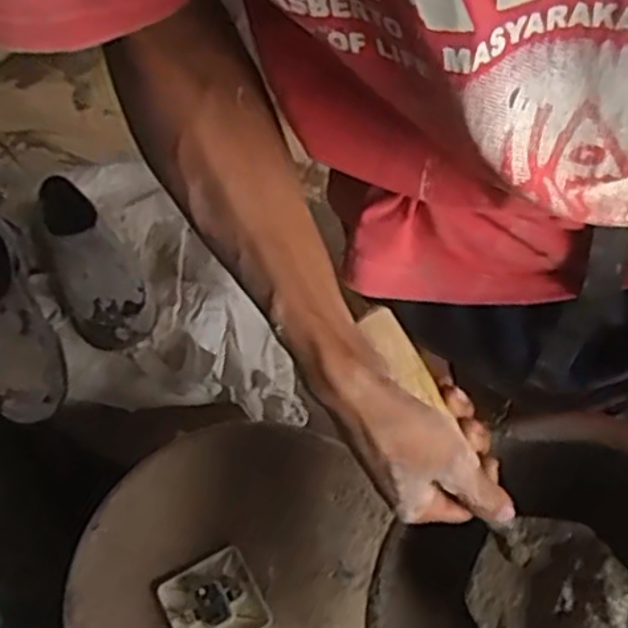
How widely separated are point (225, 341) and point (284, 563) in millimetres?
380

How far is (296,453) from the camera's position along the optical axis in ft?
2.697

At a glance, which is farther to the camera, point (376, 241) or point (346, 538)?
point (346, 538)

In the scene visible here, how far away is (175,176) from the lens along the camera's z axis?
0.439m

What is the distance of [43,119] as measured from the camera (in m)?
1.499

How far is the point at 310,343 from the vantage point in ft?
1.429

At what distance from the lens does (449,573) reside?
57.0 centimetres

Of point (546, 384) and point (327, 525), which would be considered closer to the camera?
point (546, 384)

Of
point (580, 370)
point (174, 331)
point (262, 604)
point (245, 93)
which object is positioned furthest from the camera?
point (174, 331)

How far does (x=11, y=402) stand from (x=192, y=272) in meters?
0.269

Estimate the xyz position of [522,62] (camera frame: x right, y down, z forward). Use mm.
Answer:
(75, -90, 293)

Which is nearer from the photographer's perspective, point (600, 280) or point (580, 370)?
point (600, 280)

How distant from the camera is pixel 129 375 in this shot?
1061 millimetres

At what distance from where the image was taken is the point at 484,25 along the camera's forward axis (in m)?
0.270

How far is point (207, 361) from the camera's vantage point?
39.43 inches

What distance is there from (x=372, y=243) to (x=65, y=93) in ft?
3.783

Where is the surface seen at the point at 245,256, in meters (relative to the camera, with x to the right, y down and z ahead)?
(-0.034, -0.030, 0.439)

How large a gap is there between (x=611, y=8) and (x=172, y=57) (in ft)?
0.779

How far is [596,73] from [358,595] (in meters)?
0.586

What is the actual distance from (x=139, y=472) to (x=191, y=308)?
0.982 ft

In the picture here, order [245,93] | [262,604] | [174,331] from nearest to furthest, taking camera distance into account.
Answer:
[245,93] → [262,604] → [174,331]

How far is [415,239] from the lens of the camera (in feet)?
1.615

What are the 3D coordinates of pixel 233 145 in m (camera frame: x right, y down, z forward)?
(-0.040, -0.087, 0.437)
